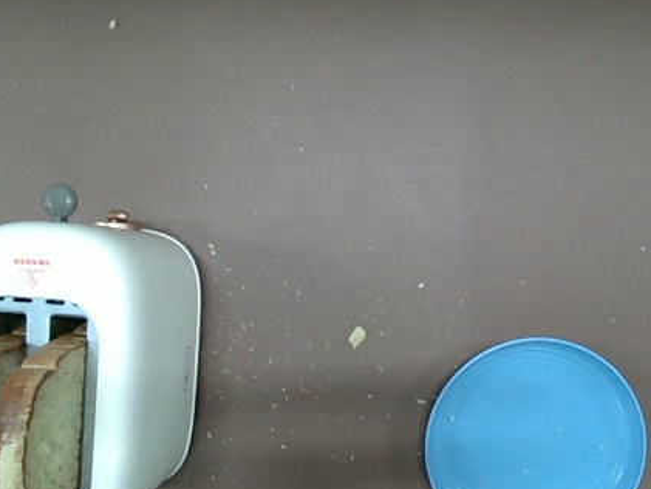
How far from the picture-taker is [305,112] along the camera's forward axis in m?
0.557

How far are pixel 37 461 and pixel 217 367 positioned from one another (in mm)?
222

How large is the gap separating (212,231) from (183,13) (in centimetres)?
19.9

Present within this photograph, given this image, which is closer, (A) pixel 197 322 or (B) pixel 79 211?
(A) pixel 197 322

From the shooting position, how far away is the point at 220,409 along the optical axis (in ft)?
1.813

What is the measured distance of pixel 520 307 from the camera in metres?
0.536

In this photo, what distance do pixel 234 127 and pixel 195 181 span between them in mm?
61

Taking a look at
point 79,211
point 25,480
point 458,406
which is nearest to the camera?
point 25,480

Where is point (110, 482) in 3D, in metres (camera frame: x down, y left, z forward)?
(0.159, 0.143, 0.395)

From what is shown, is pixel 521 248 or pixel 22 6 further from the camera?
pixel 22 6

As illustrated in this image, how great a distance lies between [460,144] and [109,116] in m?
0.321

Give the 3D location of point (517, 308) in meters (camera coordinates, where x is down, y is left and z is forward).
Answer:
(0.059, -0.176, 0.536)

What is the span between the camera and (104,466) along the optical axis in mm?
393

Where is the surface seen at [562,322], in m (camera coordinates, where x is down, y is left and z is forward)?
(0.071, -0.217, 0.533)

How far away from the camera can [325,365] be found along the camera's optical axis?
547 millimetres

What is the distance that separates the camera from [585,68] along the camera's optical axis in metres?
0.540

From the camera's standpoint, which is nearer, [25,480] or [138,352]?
[25,480]

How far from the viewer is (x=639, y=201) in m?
0.532

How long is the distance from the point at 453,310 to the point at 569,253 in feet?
0.387

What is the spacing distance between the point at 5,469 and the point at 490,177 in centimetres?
43.2

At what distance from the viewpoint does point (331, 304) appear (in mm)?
549

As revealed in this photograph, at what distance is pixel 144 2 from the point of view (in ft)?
1.874

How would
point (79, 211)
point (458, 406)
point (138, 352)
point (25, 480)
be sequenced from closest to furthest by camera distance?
point (25, 480)
point (138, 352)
point (458, 406)
point (79, 211)
